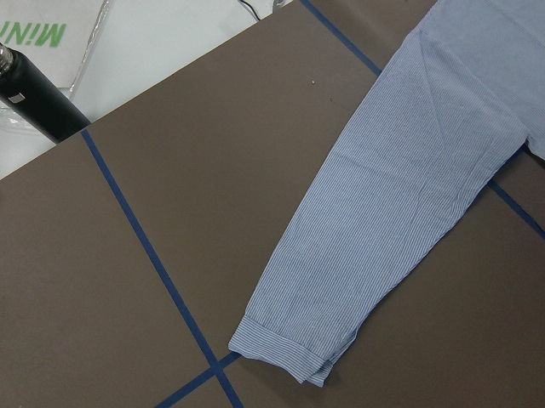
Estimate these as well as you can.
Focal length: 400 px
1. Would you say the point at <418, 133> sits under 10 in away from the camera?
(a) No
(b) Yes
(a) No
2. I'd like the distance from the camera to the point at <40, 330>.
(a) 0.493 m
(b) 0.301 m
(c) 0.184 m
(a) 0.493 m
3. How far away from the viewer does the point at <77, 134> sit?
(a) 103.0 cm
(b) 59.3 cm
(b) 59.3 cm
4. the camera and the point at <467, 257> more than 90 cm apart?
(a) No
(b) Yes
(a) No
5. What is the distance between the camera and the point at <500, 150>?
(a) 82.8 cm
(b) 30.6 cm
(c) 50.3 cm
(c) 50.3 cm
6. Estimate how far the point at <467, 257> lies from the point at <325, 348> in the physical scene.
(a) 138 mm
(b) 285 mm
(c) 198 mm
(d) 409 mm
(c) 198 mm
